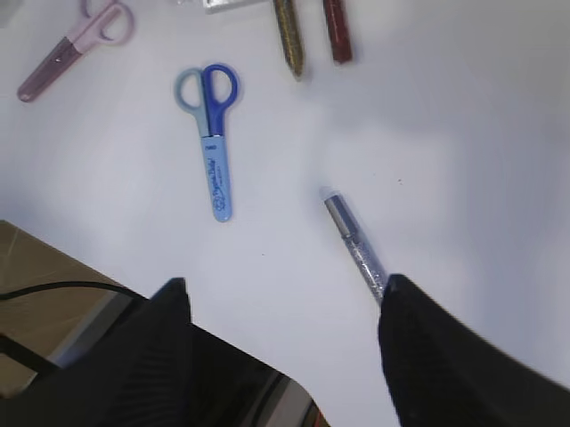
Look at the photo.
<question>In a pixel editor, which arrow, right or left, would you hold to drag a marker placed on the silver glitter glue stick seen at [370, 269] over to the blue scissors seen at [208, 113]?</question>
<answer>left</answer>
<question>If the photo were read like a map with north at the top, which of the blue scissors seen at [208, 113] or the silver glitter glue stick seen at [370, 269] would be further north?</question>
<answer>the blue scissors</answer>
<question>Tap the silver glitter glue stick seen at [370, 269] on its left side, camera view. Does the silver glitter glue stick seen at [370, 269] end up closer or farther, relative to the blue scissors seen at [208, 113]?</question>
<answer>farther</answer>
